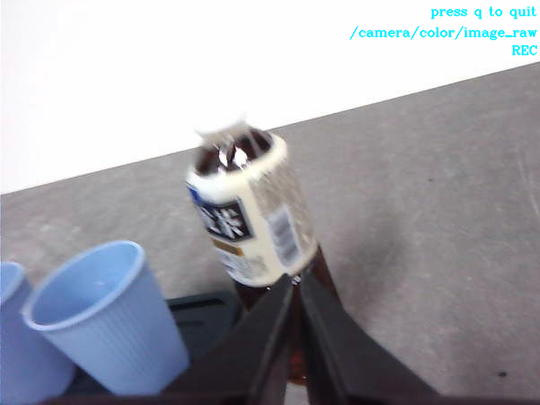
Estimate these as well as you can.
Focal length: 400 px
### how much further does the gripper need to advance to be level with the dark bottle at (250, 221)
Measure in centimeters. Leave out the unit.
9.8

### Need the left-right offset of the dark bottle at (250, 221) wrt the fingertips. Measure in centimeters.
2.5 to the left

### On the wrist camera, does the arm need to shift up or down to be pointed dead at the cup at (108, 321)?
down

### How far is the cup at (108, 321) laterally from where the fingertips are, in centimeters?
11.8 to the left

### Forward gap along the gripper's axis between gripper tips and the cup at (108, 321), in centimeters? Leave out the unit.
10.4

